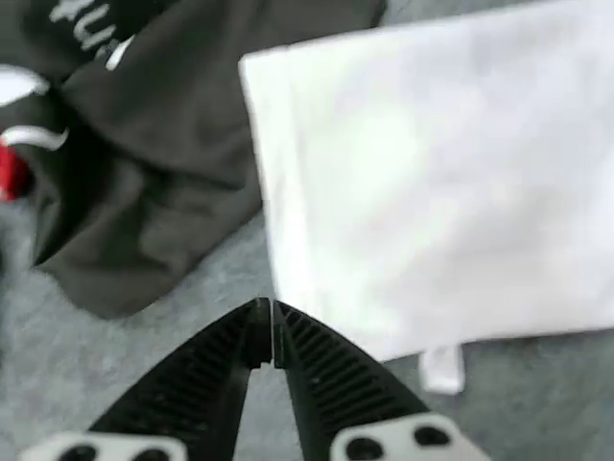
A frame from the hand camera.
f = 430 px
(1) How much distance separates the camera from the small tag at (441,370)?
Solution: 7.8 inches
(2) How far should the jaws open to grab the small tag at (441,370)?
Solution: 0.8 inches
